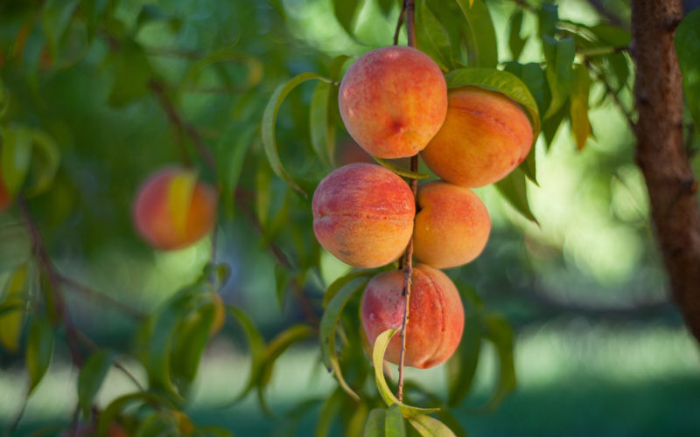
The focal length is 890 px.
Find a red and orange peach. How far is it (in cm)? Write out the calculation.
Position in the image: (393, 100)
Edge pixels: (380, 156), (406, 47)
Apparent size = sqrt((406 - 380)^2 + (156 - 47)^2) = 112 px
Actual size: about 6.8 cm
Distance = focal length * actual size / apparent size = 890 * 6.8 / 112 = 54.0 cm
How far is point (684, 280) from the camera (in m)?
0.668
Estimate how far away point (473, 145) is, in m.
0.565
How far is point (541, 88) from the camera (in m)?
0.603
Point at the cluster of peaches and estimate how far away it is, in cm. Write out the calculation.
Position in the image: (388, 204)
Edge pixels: (404, 361), (425, 57)
Apparent size = sqrt((425 - 404)^2 + (361 - 57)^2) = 305 px
Actual size: about 18.9 cm
Distance = focal length * actual size / apparent size = 890 * 18.9 / 305 = 55.2 cm
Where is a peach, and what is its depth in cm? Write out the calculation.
Position in the image: (479, 138)
Edge pixels: (436, 174), (519, 106)
Apparent size = sqrt((519 - 436)^2 + (174 - 106)^2) = 107 px
Actual size: about 6.9 cm
Distance = focal length * actual size / apparent size = 890 * 6.9 / 107 = 57.4 cm
